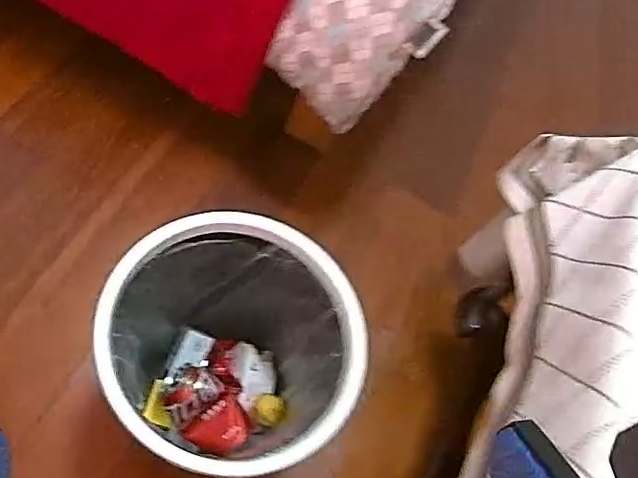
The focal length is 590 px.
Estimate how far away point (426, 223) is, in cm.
96.6
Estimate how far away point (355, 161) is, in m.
1.00
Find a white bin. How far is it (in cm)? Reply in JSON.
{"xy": [116, 361], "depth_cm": 52.0}
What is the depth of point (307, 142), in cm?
98.6
